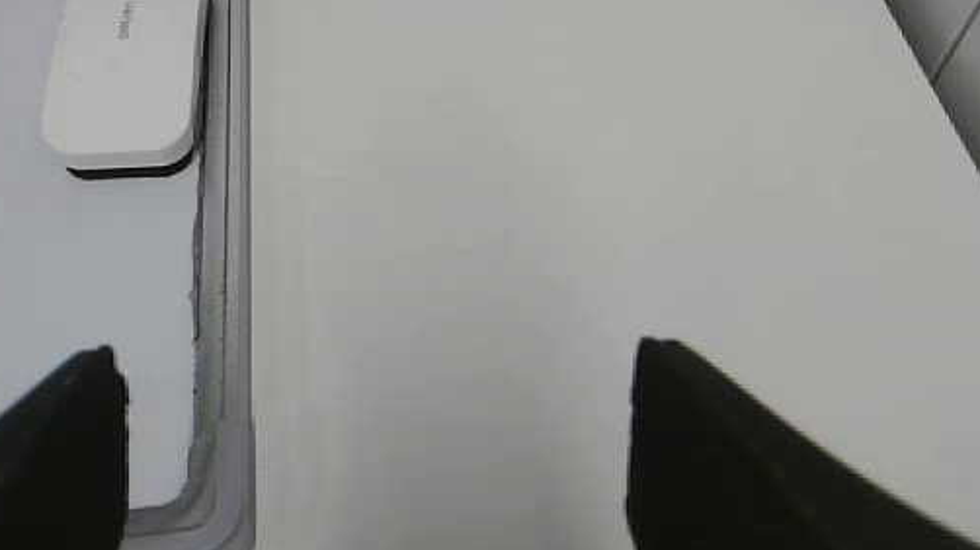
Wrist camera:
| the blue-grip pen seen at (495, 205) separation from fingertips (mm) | not in frame |
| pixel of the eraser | (125, 55) |
